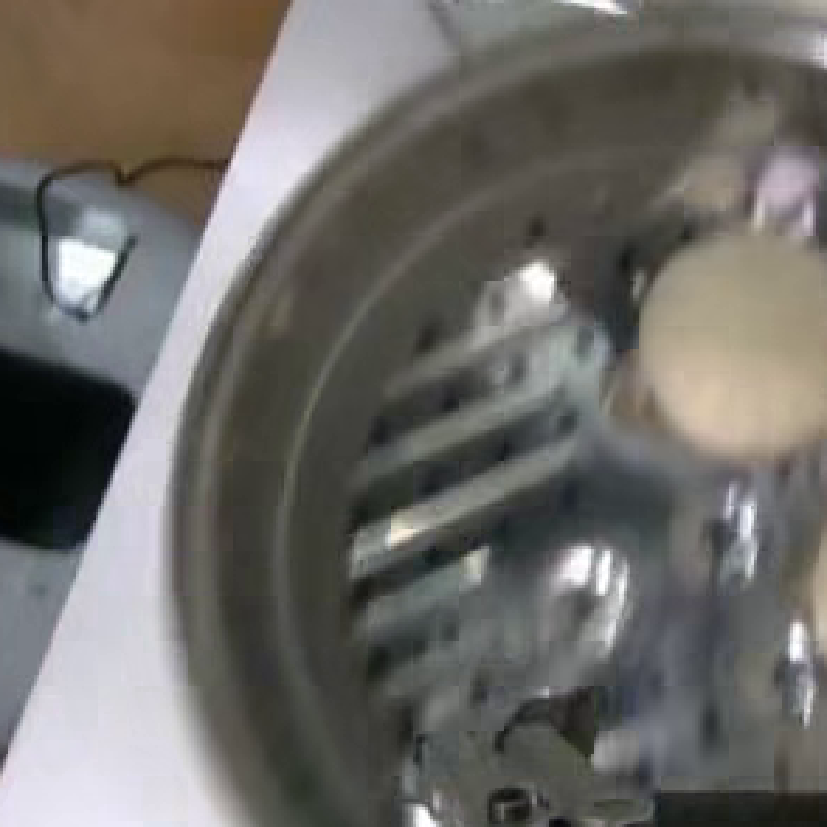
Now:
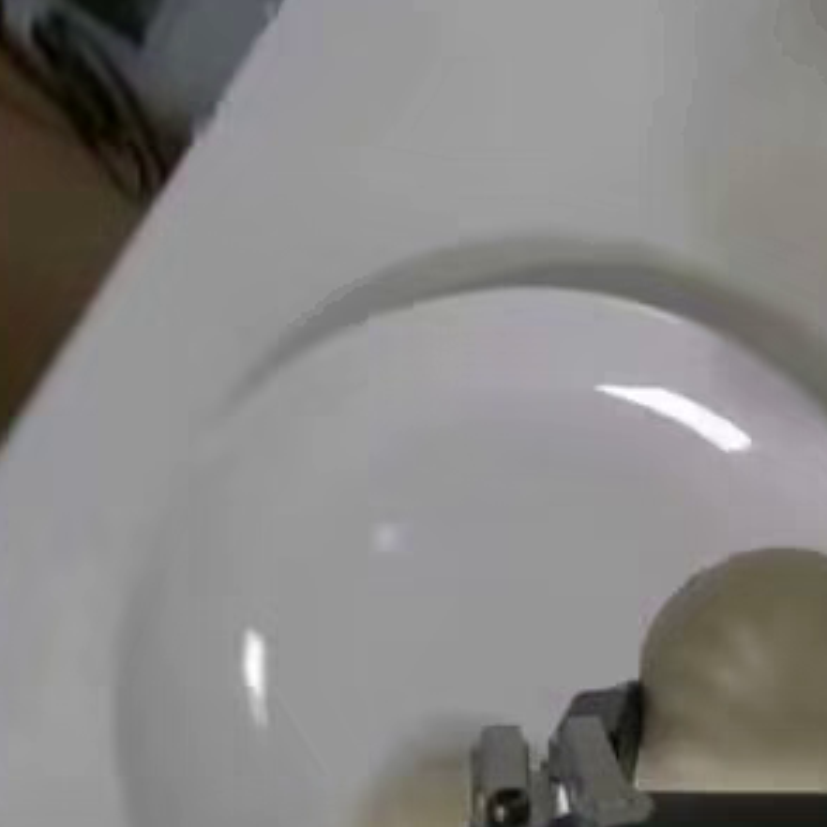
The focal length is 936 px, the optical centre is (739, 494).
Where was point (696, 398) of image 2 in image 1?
out of view
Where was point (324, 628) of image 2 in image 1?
out of view
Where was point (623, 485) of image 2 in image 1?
out of view
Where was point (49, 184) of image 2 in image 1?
out of view
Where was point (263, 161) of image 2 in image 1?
out of view
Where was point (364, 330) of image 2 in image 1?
out of view
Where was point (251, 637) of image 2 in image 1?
out of view
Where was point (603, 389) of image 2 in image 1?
out of view
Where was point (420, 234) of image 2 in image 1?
out of view
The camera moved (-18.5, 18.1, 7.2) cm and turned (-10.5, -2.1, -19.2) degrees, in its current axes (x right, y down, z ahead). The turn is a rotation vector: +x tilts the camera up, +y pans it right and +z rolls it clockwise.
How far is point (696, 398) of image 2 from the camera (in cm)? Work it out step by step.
Same point in image 1: out of view, so can't triangulate
Estimated depth ~ 36.9 cm
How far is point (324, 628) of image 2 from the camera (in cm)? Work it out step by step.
Same point in image 1: out of view, so can't triangulate
Estimated depth ~ 37.2 cm
